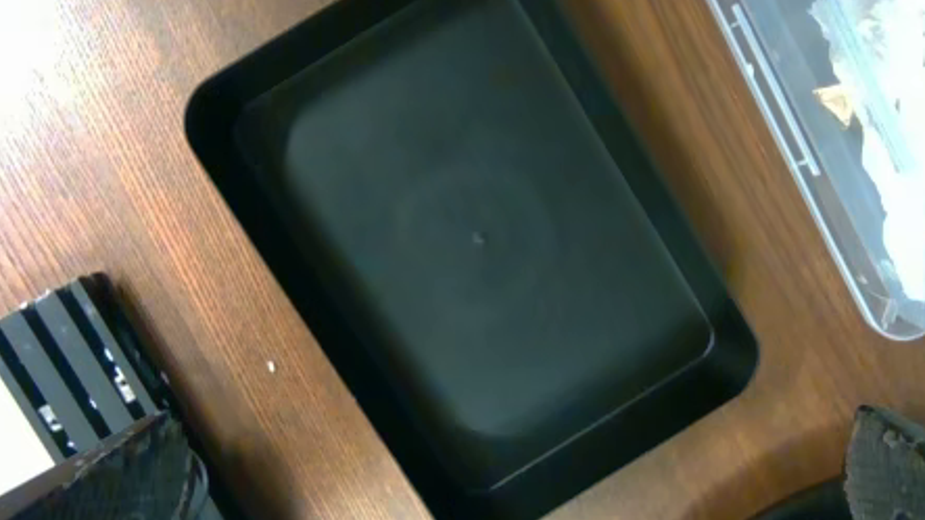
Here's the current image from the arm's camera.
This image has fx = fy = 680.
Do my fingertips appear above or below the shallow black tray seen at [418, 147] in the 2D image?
below

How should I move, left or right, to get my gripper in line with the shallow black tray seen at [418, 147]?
left

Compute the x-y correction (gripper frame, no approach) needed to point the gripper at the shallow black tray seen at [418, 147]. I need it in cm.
left 5.7 cm, down 5.8 cm

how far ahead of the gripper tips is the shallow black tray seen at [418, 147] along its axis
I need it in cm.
27.1 cm

